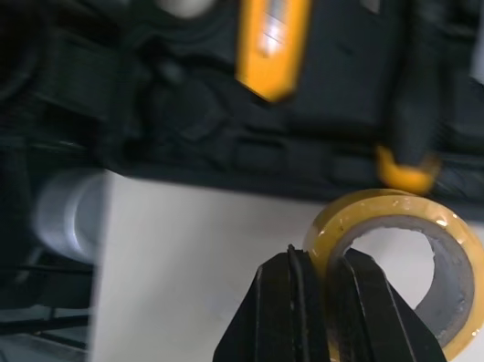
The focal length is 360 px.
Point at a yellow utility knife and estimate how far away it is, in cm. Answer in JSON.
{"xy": [269, 46], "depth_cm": 15.8}
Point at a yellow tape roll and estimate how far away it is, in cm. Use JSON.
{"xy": [415, 209], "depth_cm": 8.7}
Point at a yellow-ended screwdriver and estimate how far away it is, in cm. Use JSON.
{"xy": [405, 168], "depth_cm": 14.7}
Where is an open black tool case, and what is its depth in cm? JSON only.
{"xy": [164, 109], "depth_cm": 17.1}
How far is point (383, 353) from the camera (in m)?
0.06
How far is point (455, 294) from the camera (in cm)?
9.3
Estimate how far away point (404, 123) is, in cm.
14.5
